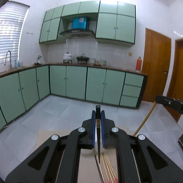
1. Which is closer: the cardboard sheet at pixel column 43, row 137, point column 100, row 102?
cardboard sheet at pixel column 43, row 137
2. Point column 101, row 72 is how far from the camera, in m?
1.61
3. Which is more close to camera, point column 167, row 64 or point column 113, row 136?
point column 113, row 136
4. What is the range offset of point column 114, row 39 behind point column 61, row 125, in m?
0.27
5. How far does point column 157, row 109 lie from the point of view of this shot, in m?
1.73
